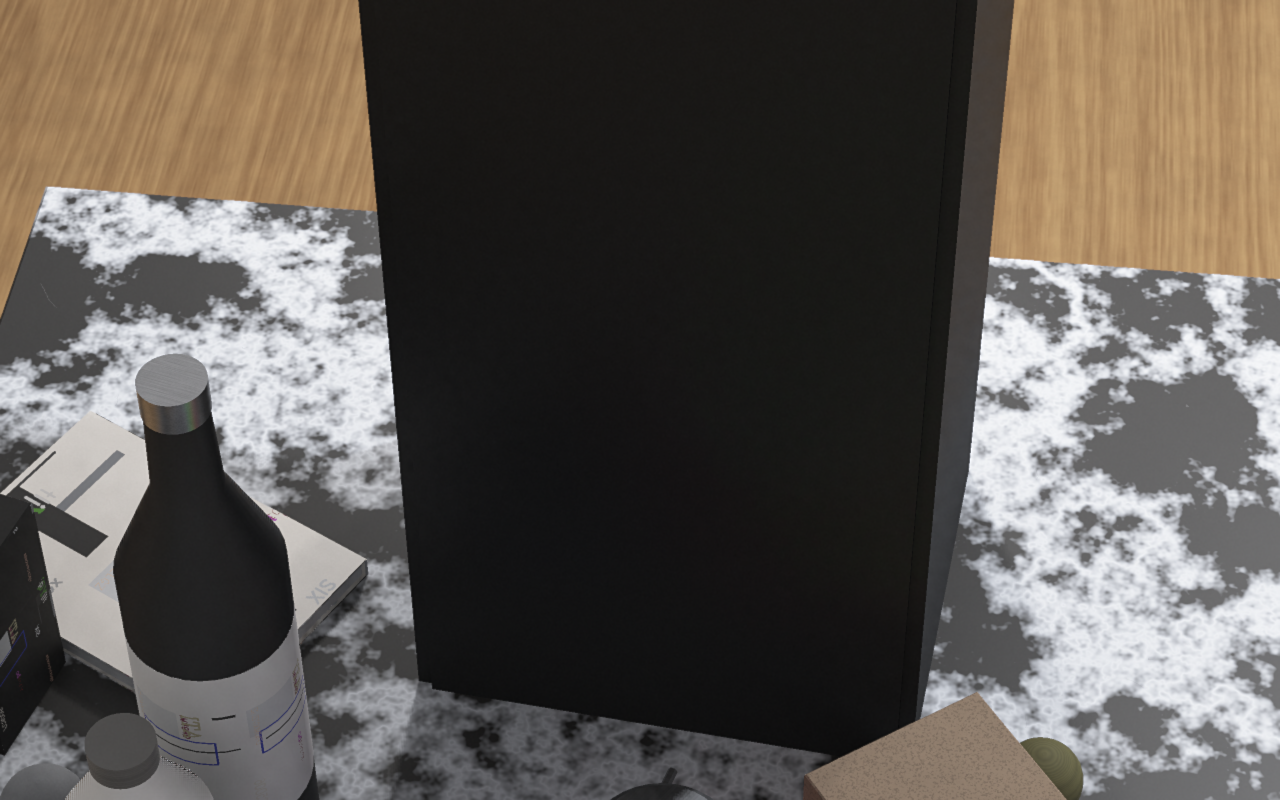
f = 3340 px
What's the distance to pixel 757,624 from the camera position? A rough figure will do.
about 5 ft
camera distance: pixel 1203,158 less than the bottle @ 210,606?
no
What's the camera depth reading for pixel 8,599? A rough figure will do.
about 5 ft
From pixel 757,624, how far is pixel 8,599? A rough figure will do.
about 1 ft
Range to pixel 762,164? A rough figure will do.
about 4 ft
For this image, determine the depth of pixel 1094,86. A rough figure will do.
about 10 ft
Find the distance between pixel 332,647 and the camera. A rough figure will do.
about 5 ft
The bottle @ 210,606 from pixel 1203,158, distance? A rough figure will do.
about 6 ft
